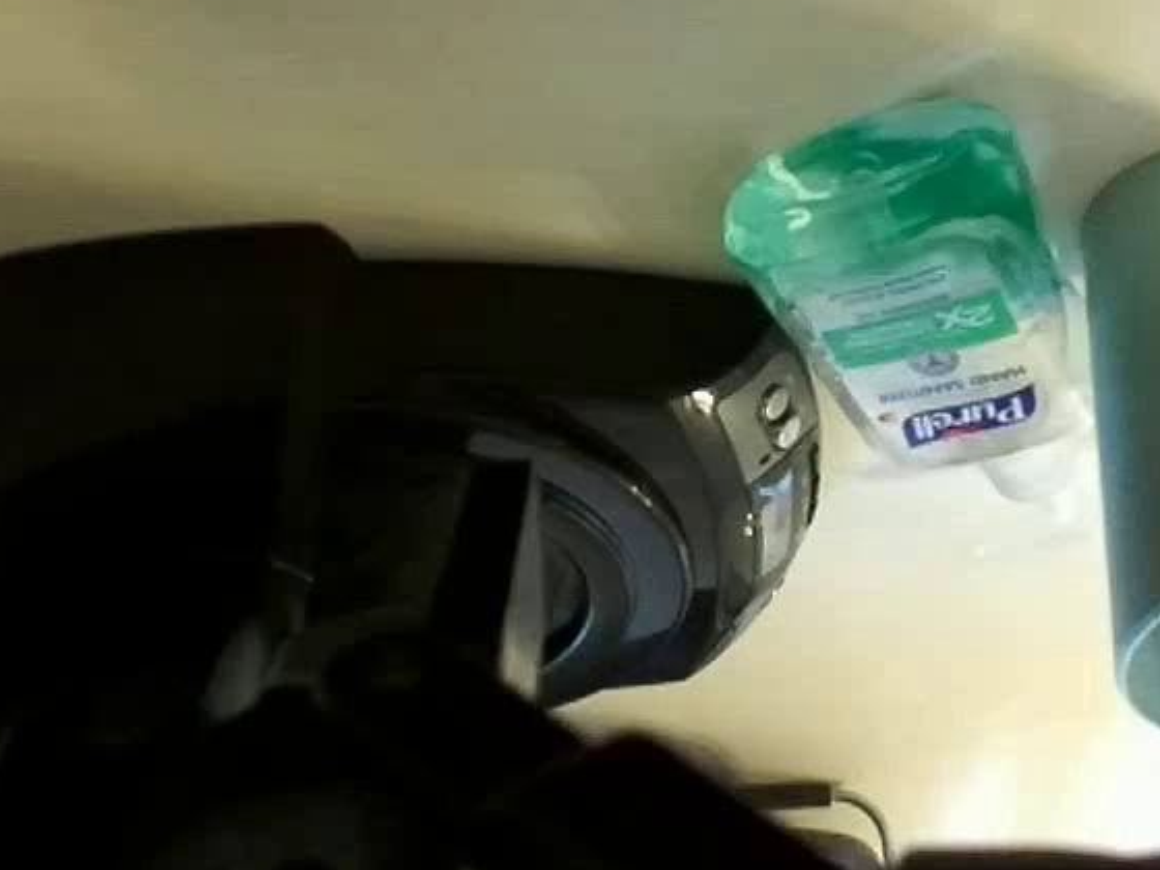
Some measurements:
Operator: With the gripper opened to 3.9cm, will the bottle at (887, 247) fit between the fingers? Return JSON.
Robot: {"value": false}
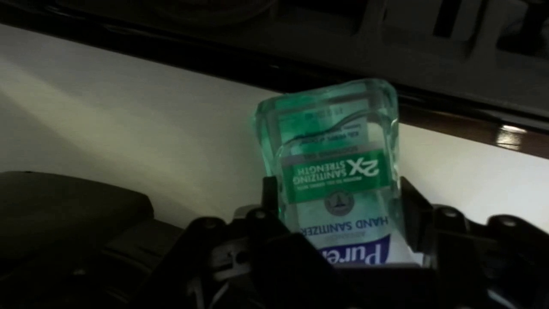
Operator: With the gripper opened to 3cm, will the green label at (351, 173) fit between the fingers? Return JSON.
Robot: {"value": true}
